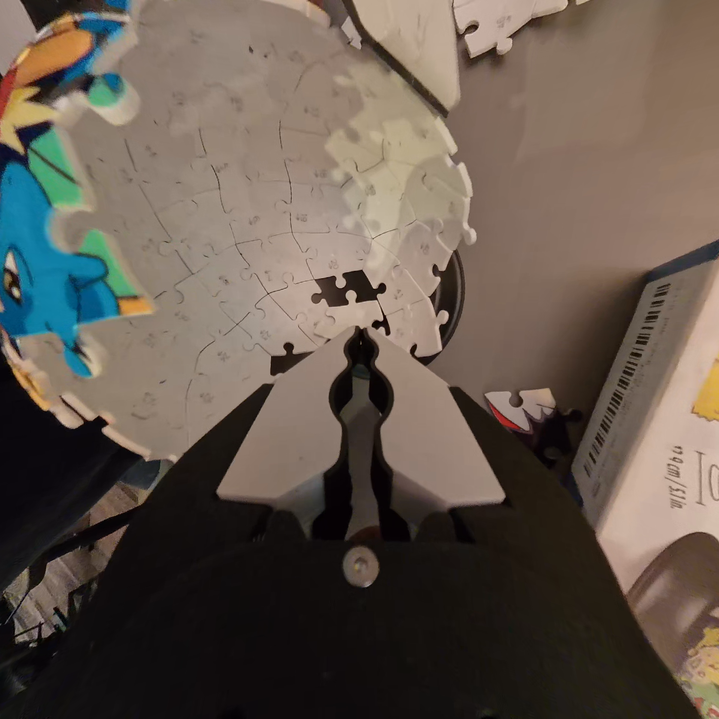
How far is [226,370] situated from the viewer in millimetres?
116

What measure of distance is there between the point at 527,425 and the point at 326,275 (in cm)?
11.3

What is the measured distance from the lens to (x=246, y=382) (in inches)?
4.93

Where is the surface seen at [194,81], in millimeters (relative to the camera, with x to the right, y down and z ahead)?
(-38, -64, 69)

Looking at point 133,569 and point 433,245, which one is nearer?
point 133,569

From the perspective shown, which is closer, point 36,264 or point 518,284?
point 36,264

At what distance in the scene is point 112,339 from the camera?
78mm

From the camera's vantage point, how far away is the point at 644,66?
106mm

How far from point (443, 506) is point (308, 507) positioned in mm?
30

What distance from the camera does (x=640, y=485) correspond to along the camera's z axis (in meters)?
0.081

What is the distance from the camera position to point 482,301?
13.8cm

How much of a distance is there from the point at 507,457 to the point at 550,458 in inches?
3.00

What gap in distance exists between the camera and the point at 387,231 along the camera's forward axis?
12.8 cm

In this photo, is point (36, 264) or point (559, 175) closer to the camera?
point (36, 264)

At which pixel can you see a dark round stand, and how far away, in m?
(453, 296), 0.139 m

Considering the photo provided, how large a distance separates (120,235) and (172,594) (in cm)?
7.5

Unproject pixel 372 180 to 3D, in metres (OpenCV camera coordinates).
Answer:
(0.005, -0.068, 0.115)

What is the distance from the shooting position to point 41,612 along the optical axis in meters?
2.250
